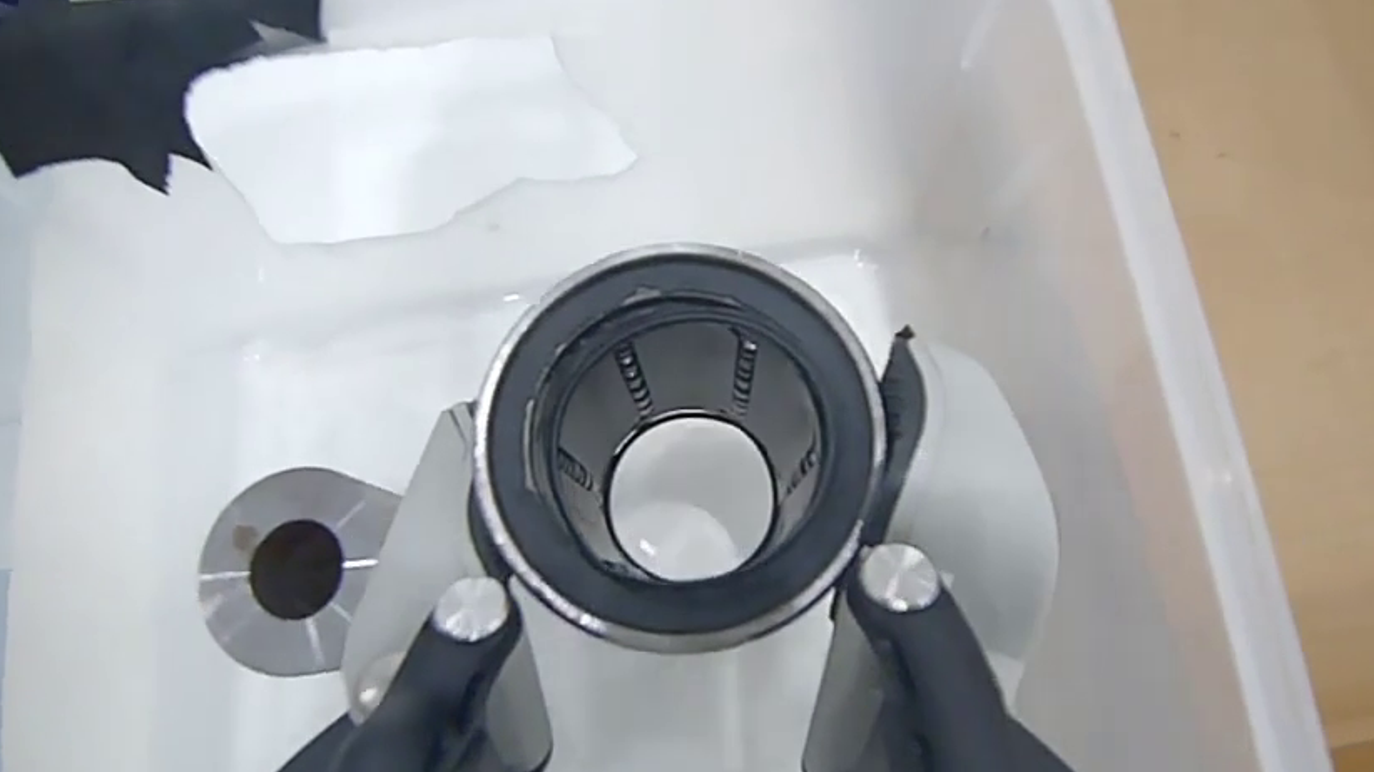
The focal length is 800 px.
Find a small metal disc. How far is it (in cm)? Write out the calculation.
Pixel: (291, 550)
Endpoints: (248, 666), (320, 470)
Apparent size = sqrt((320 - 248)^2 + (666 - 470)^2) = 209 px
Physical size: about 3.7 cm
Depth = focal length * physical size / apparent size = 800 * 3.7 / 209 = 14.2 cm
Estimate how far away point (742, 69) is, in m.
0.141
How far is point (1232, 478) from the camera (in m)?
0.095
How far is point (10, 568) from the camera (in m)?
0.195
